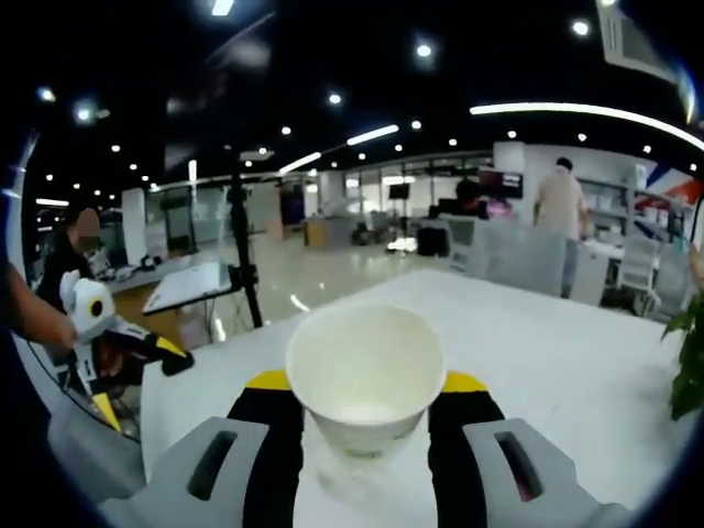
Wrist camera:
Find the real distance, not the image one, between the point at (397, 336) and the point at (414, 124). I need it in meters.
approximately 4.170 meters
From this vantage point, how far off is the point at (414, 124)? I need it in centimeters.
approximately 336.9 centimeters
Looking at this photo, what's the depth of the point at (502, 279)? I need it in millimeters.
approximately 851 millimeters
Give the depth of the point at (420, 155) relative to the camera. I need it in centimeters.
approximately 544.6 centimeters
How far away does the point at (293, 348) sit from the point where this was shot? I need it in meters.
approximately 0.091 meters
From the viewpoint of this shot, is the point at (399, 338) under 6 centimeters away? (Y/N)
N
